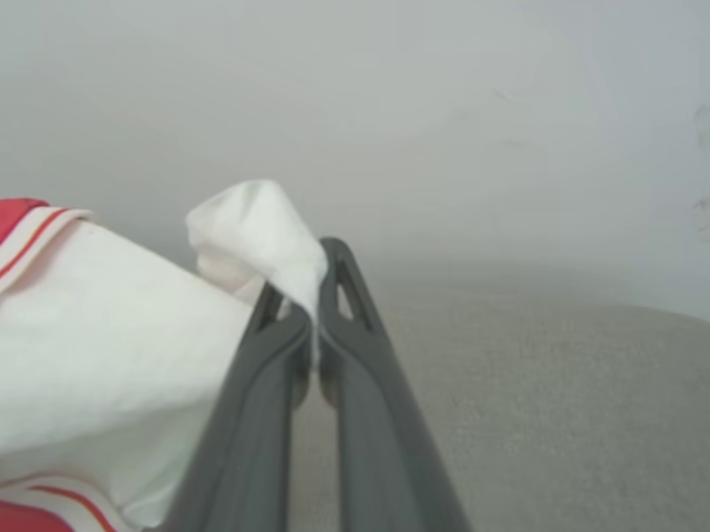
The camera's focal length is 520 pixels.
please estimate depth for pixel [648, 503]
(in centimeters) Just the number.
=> 32.3
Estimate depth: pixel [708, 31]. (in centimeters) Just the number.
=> 41.3
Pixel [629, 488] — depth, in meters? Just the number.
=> 0.329
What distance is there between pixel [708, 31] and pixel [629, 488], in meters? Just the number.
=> 0.353
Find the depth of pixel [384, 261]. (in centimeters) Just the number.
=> 60.4
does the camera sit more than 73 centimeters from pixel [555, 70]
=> nope
